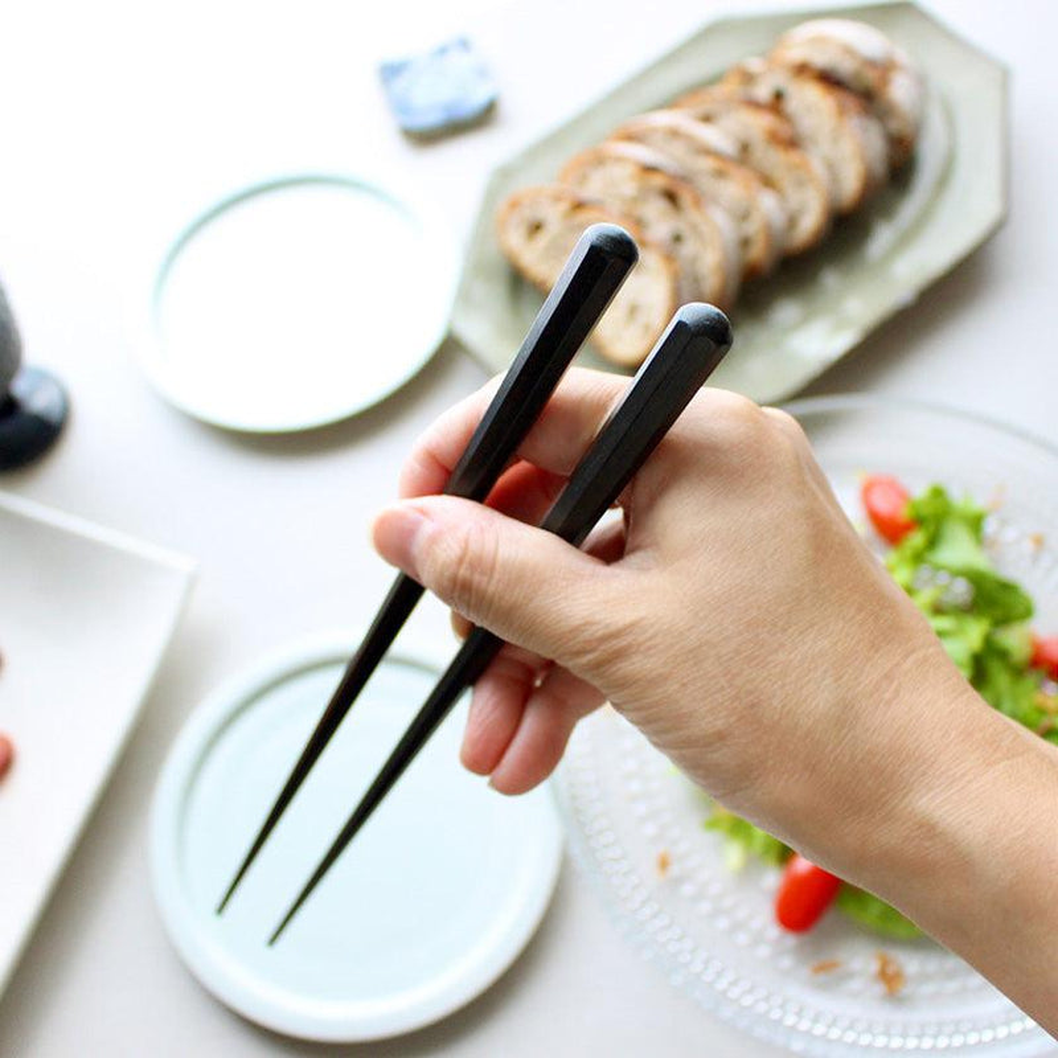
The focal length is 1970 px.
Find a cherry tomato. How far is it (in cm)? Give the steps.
Position in the image: (804, 894)
Opposite edges: (791, 931), (813, 864)
Size in pixels = √((813 - 791)² + (931 - 864)²) = 71 px
Actual size ≈ 2.5 cm
Distance = focal length · actual size / size in pixels = 1970 · 2.5 / 71 = 69.4 cm
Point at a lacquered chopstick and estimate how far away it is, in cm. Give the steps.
Position in the image: (482, 462)
Opposite edges: (217, 911), (619, 229)
Size in pixels = √((619 - 217)² + (911 - 229)²) = 792 px
Actual size ≈ 21.3 cm
Distance = focal length · actual size / size in pixels = 1970 · 21.3 / 792 = 53.0 cm
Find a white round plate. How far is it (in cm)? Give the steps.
Position in the image: (381, 886)
Opposite edges: (171, 751), (512, 958)
Size in pixels = √((512 - 171)² + (958 - 751)²) = 399 px
Actual size ≈ 14.6 cm
Distance = focal length · actual size / size in pixels = 1970 · 14.6 / 399 = 72.1 cm
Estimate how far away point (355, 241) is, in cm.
87.8
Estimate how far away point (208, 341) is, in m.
0.85
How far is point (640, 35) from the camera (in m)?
0.97
